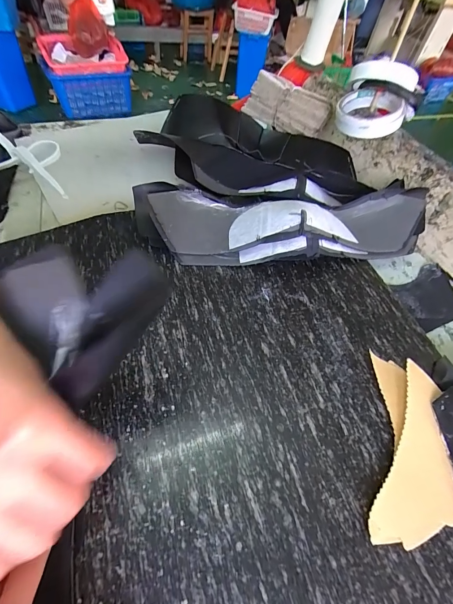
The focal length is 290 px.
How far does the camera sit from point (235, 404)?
230 millimetres

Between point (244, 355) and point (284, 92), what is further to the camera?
point (284, 92)

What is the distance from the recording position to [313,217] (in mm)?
293

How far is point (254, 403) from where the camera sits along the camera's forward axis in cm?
23.1

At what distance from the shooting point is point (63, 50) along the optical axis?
5.571 ft

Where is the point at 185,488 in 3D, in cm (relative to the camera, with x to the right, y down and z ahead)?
(-2.8, 12.7, 19.6)

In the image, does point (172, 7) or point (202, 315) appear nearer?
point (202, 315)

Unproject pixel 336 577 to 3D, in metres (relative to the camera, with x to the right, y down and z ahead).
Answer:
(0.067, 0.168, 0.174)

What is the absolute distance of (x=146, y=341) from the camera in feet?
0.84

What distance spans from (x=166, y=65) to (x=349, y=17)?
123.9 cm

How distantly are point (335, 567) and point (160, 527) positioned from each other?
111mm

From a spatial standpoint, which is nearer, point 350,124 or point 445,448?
point 445,448

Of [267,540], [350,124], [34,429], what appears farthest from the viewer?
[350,124]

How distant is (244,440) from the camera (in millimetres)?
215

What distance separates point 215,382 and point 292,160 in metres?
0.36

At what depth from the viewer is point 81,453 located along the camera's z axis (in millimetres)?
144

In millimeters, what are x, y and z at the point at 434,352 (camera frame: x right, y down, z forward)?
(195, 48, 268)

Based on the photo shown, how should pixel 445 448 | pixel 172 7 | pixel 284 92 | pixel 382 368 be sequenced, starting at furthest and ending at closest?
1. pixel 172 7
2. pixel 284 92
3. pixel 382 368
4. pixel 445 448

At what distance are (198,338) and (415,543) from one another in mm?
208

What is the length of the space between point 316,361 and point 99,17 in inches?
96.51

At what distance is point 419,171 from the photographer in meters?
0.37

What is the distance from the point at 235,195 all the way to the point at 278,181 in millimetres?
59

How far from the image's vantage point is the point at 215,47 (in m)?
1.72
